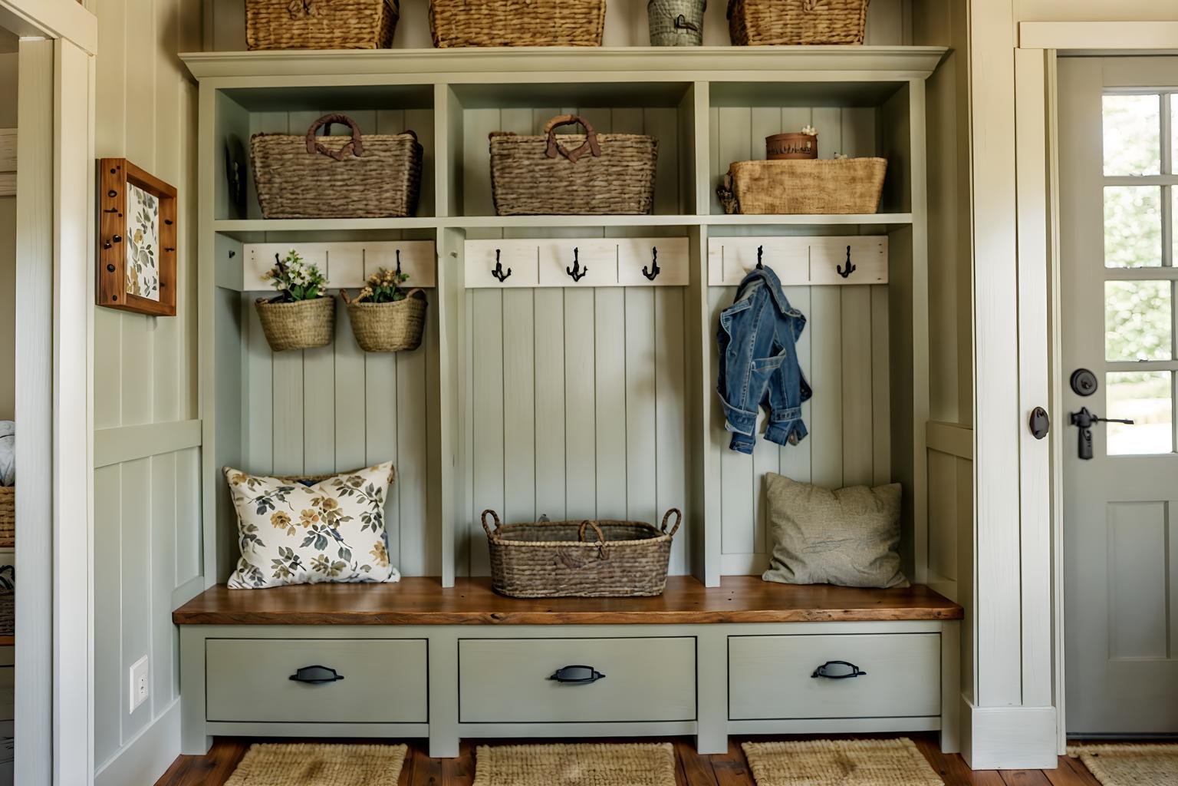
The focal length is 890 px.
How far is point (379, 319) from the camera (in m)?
2.748
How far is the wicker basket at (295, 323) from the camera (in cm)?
274.4
